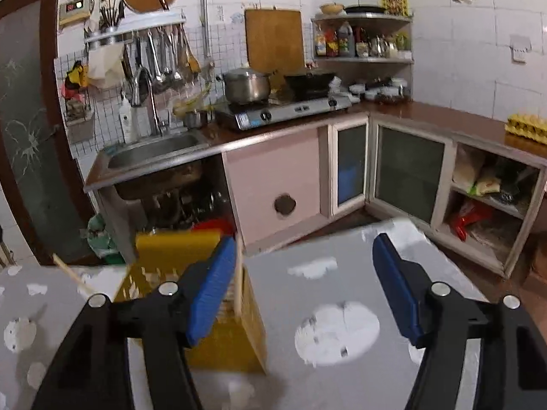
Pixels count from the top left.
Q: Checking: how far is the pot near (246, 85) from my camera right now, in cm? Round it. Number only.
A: 122
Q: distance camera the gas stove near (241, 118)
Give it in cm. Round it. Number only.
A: 115
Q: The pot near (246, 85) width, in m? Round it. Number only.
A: 0.23
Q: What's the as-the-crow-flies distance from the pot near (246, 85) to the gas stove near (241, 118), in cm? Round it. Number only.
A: 20
